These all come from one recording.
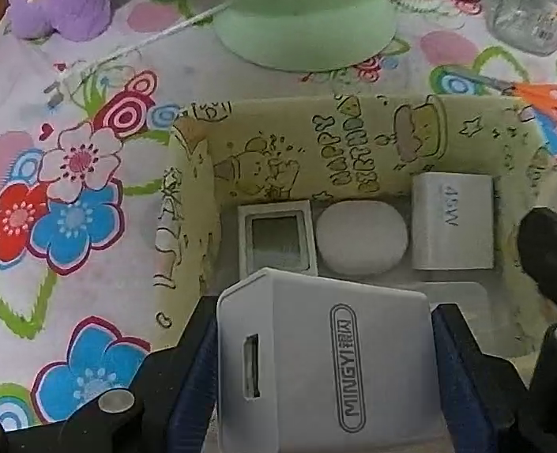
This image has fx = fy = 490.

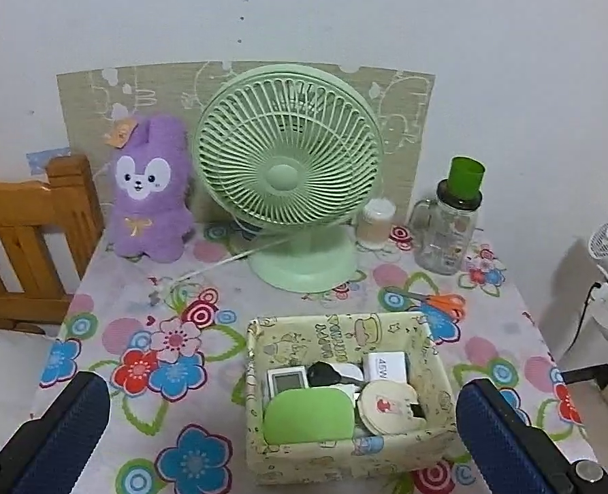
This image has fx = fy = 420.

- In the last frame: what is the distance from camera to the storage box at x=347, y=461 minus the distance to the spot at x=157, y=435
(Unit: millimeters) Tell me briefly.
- Approximately -71 mm.
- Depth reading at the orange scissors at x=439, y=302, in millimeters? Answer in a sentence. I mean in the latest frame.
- Its depth is about 613 mm.
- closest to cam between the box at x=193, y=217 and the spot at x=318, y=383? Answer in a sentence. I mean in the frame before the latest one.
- The spot at x=318, y=383 is the nearer one.
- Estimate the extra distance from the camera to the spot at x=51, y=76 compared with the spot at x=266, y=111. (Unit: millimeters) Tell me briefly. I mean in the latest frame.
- 126 mm more distance.
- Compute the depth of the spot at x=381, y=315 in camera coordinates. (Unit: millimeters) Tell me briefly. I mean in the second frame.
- Around 454 mm.
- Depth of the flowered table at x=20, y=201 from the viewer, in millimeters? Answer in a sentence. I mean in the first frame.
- The flowered table at x=20, y=201 sits about 334 mm away.
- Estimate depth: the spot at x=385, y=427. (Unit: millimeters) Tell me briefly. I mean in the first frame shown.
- Roughly 94 mm.
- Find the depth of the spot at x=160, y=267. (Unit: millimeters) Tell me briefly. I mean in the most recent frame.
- Close to 635 mm.
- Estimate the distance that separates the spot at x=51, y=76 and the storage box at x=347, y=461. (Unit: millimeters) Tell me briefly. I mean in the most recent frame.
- roughly 671 mm
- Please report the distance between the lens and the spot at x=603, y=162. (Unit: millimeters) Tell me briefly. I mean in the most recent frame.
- About 719 mm from the camera.
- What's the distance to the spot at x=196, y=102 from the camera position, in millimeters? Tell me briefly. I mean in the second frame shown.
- 603 mm.
